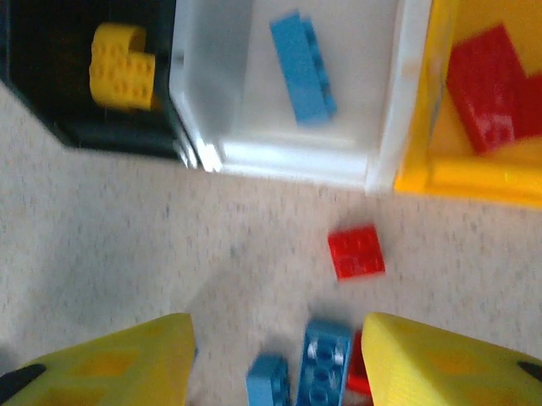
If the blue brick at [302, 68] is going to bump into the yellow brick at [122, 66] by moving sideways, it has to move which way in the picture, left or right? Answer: Left
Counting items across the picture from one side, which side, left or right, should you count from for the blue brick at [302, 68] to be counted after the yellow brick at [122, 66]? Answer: Left
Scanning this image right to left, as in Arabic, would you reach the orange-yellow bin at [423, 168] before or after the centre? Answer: Before
